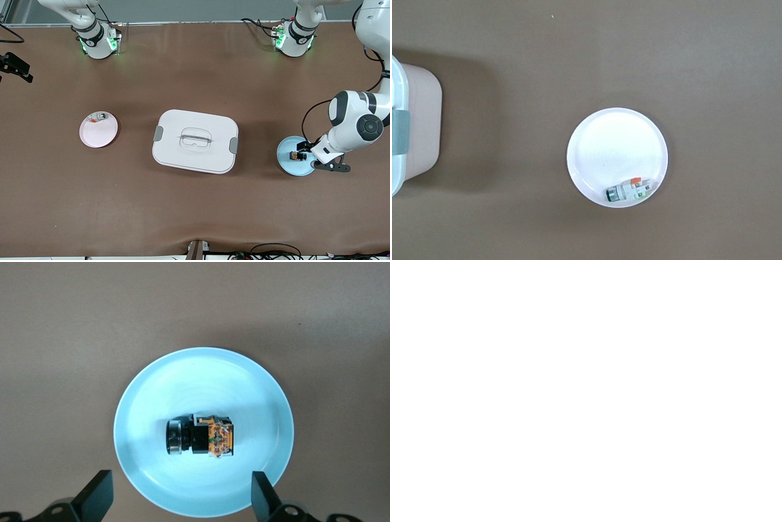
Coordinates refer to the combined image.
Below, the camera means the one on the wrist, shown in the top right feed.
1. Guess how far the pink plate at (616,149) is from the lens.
Close to 62.2 centimetres.
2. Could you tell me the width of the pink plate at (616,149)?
My estimate is 18.6 centimetres.
